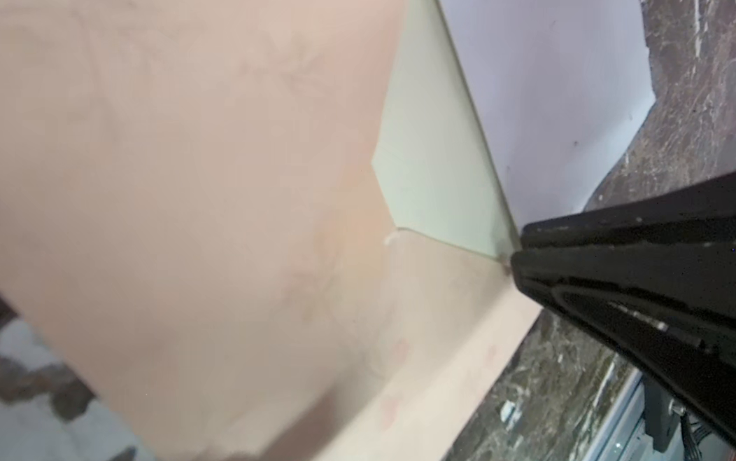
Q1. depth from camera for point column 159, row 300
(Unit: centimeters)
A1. 7.5 centimeters.

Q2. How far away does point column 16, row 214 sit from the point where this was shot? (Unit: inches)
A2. 2.4 inches.

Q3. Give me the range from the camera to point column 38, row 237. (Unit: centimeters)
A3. 6.2 centimeters.

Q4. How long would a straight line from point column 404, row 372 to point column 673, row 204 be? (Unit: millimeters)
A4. 73 millimeters.

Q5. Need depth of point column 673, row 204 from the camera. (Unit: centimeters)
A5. 10.6 centimeters.

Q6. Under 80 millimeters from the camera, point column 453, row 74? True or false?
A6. False.

